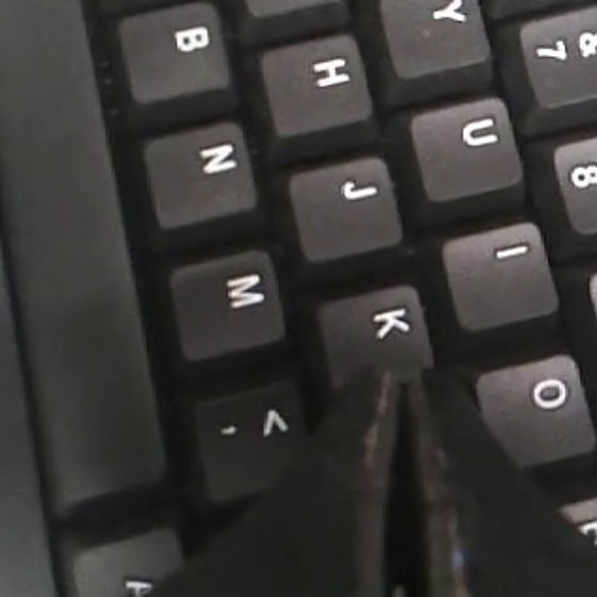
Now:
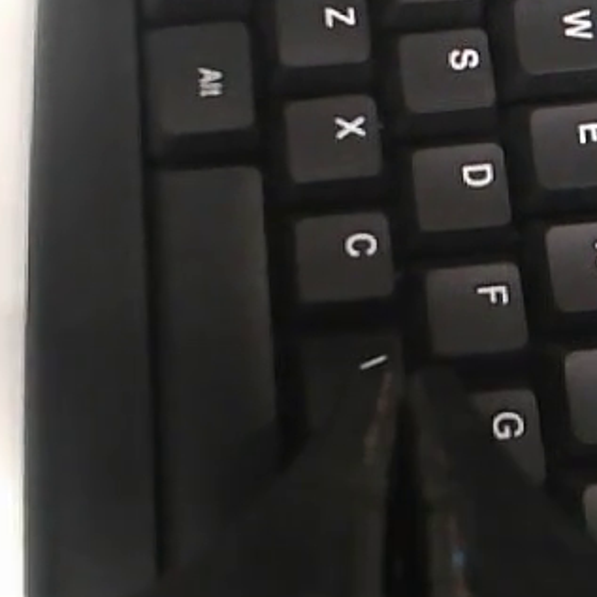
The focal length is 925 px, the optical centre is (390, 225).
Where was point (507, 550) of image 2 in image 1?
on the gripper
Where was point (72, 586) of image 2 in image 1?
out of view
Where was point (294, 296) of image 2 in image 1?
out of view
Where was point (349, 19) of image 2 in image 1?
out of view
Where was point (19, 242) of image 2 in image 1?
out of view
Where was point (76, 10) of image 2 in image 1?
out of view
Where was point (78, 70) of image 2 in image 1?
out of view
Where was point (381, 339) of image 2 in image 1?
out of view
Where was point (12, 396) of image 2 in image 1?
out of view
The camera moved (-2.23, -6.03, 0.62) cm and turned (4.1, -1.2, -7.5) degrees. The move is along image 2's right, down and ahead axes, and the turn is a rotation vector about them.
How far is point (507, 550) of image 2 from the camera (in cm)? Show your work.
In image 1: it moves with the camera, so can't triangulate
Depth: about 7.3 cm
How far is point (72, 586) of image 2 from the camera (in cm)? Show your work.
In image 1: out of view, so can't triangulate
Depth: about 13.2 cm
